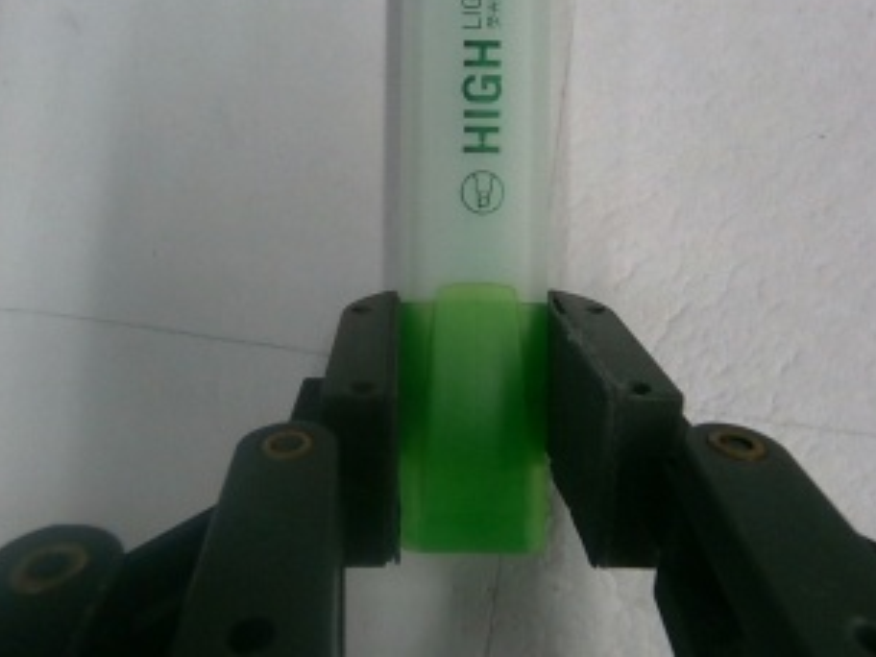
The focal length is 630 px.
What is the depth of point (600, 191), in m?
0.11
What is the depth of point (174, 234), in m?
0.11
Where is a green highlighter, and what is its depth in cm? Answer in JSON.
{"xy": [474, 145], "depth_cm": 8.8}
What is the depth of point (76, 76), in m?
0.12
